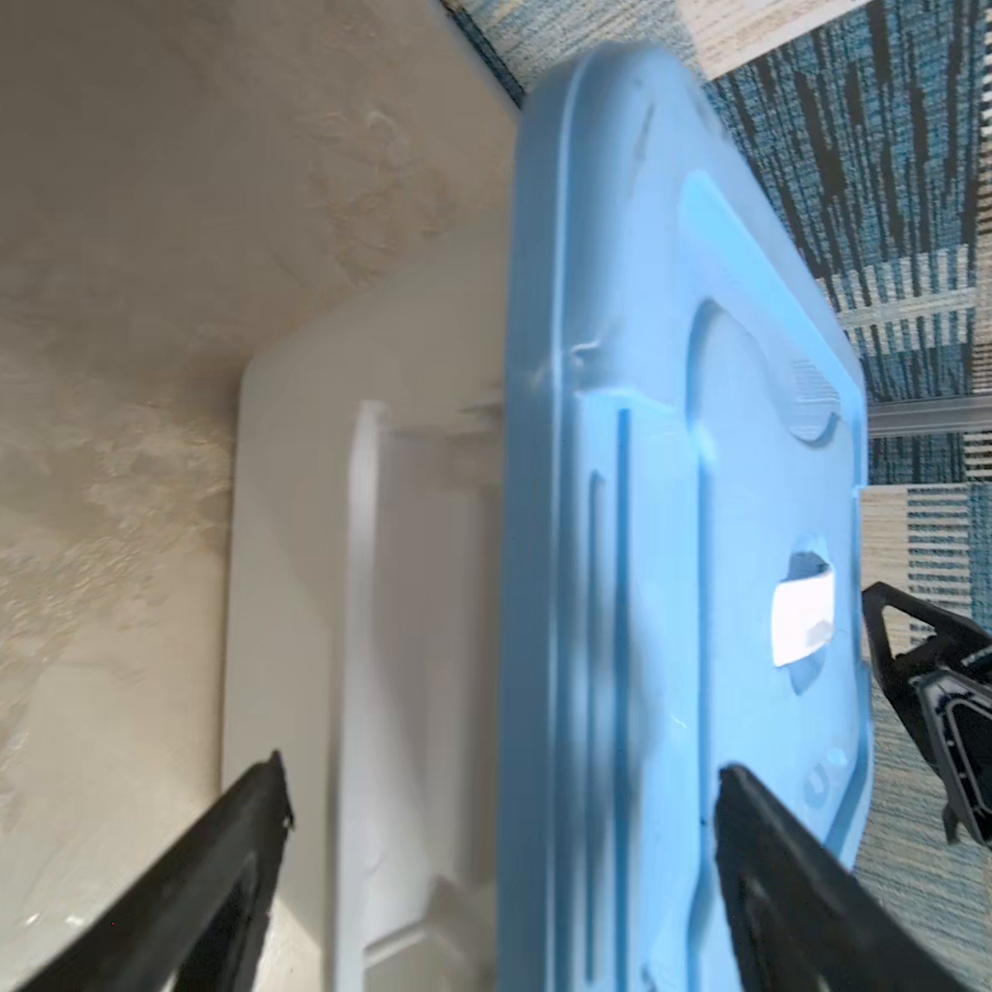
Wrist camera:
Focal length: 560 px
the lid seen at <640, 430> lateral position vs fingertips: 3 cm to the right
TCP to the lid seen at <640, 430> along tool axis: 4 cm
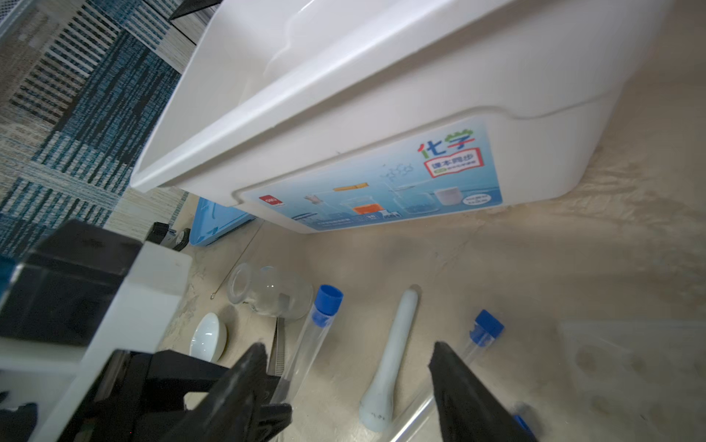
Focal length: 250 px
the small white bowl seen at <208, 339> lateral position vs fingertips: 18 cm to the left
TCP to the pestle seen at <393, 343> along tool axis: 7 cm
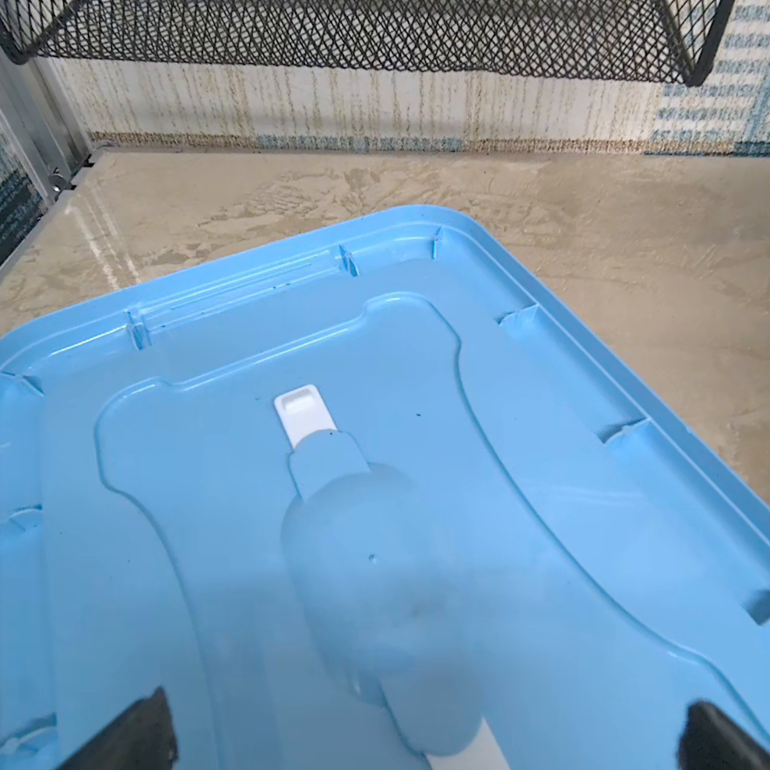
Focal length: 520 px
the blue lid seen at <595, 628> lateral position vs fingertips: 6 cm to the right
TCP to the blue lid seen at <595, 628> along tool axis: 6 cm
